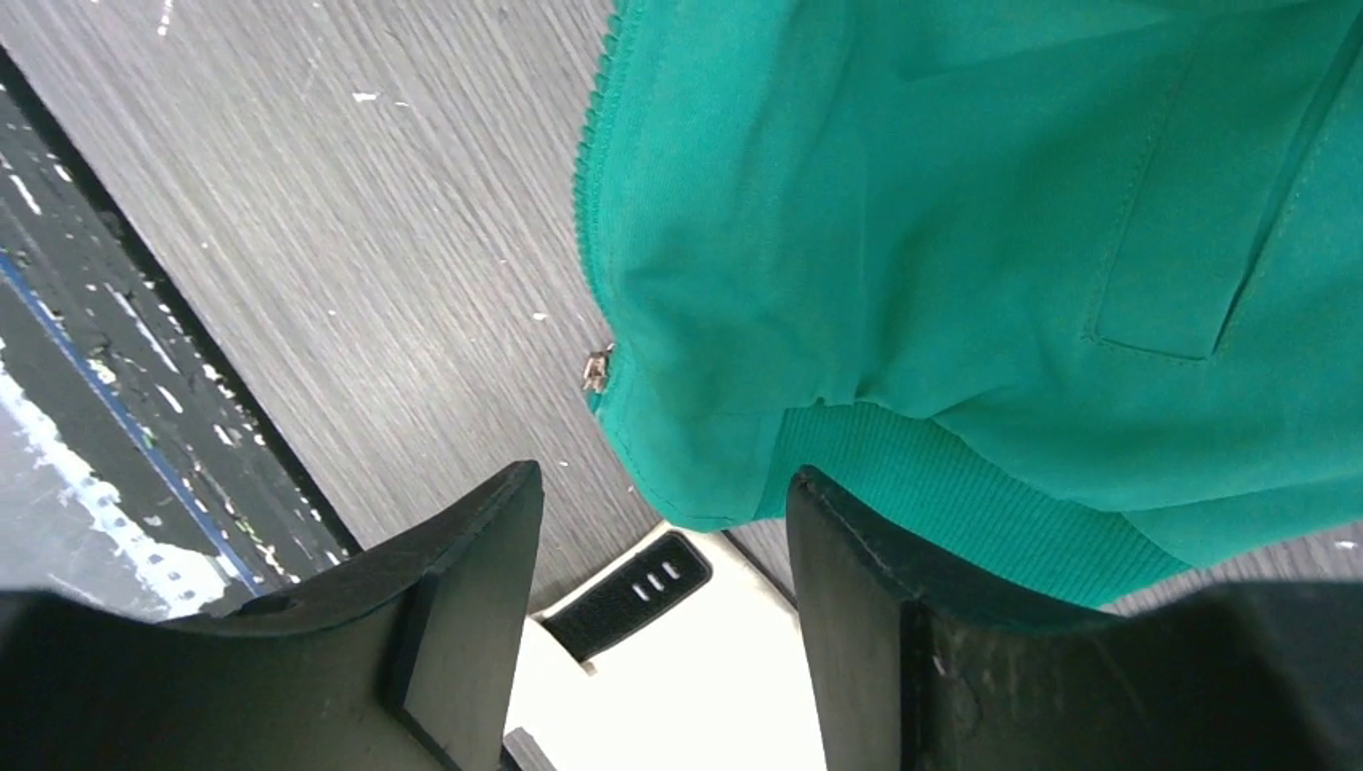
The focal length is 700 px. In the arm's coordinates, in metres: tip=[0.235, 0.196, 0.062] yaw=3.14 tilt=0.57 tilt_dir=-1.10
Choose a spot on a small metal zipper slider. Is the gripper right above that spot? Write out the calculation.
Small metal zipper slider: at (598, 362)
Spot straight below the gripper: (681, 443)
Gap right in the image ≈ -0.033 m
Gap up in the image ≈ 0.007 m
Image right, in the arm's axes = (cos(yaw), sin(yaw)) = (cos(3.14), sin(3.14)) = (-1.000, 0.002)
Image up, in the arm's axes = (-sin(yaw), cos(yaw)) = (-0.002, -1.000)
Move = gap right · image right + gap up · image up = -0.033 · (-1.000, 0.002) + 0.007 · (-0.002, -1.000) = (0.033, -0.007) m
Target = tip + move = (0.235, 0.196) + (0.033, -0.007) = (0.268, 0.189) m
Length of the move = √(0.033² + (-0.007)²) = 0.034 m
Lined up (within 0.02 m)? 0.034 ≥ 0.02, so no
